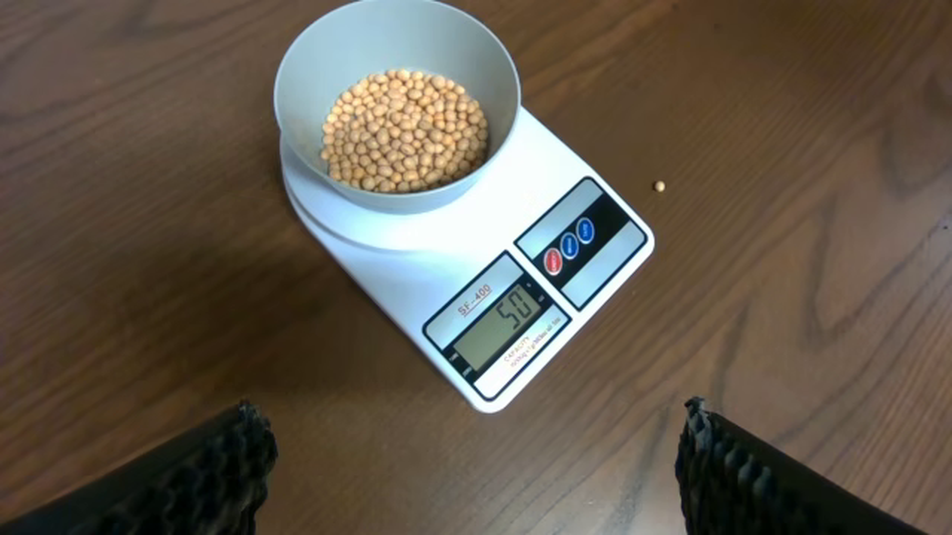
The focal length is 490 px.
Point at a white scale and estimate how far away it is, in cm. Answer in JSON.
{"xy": [491, 272], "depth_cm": 27.6}
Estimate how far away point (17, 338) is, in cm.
26.4
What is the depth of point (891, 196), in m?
0.340
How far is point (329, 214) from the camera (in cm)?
26.2
